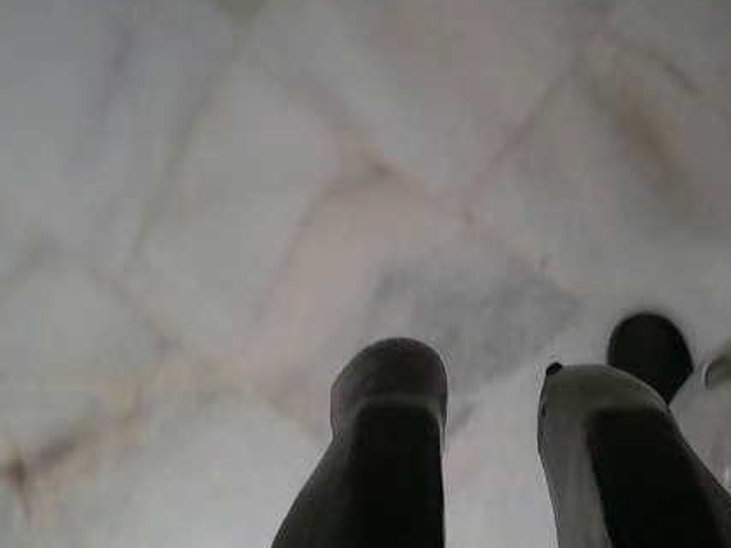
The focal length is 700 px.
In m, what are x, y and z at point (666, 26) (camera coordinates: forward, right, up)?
(0.592, 0.261, 0.215)

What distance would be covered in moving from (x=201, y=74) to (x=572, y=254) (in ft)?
1.347

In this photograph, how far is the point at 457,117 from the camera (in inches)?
25.28

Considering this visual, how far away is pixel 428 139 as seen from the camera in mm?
649

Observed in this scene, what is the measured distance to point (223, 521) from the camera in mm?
678

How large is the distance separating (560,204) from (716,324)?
16.8cm

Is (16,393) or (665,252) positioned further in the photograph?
(16,393)

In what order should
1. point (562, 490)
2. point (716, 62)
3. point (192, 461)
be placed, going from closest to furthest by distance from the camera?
point (562, 490)
point (716, 62)
point (192, 461)

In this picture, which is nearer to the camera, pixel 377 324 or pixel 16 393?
pixel 377 324

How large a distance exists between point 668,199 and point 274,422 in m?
0.413

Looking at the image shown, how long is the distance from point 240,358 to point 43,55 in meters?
0.432

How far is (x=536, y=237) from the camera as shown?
61.5cm

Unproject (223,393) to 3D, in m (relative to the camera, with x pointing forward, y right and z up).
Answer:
(0.689, -0.137, -0.116)

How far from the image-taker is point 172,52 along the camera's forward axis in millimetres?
748

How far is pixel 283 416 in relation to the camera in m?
0.669

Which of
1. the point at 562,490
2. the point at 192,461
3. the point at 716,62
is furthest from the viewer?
the point at 192,461

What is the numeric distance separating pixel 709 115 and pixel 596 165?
0.337 ft

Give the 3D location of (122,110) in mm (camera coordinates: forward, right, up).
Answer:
(766, -253, 171)

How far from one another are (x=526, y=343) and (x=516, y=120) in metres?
0.200

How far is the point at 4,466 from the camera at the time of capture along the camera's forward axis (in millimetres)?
751

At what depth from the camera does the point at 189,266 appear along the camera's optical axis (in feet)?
2.336

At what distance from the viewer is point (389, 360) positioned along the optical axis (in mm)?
94
